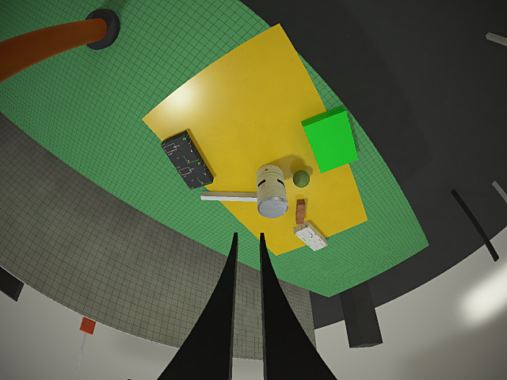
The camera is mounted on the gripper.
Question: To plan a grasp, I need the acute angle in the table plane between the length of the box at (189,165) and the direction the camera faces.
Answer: 20°

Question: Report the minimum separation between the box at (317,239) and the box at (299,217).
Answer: 0.019 meters

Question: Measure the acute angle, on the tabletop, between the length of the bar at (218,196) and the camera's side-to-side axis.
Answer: 3°

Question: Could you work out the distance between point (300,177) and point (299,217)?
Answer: 0.157 meters

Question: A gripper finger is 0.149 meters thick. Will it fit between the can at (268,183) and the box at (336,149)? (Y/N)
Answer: N

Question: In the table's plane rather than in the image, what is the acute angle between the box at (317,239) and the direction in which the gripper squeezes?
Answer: 49°

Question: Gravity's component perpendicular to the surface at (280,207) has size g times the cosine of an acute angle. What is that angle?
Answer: 0°

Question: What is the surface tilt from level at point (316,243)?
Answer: 0°

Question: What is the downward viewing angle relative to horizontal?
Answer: 49°

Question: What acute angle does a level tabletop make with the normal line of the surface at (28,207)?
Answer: 0°

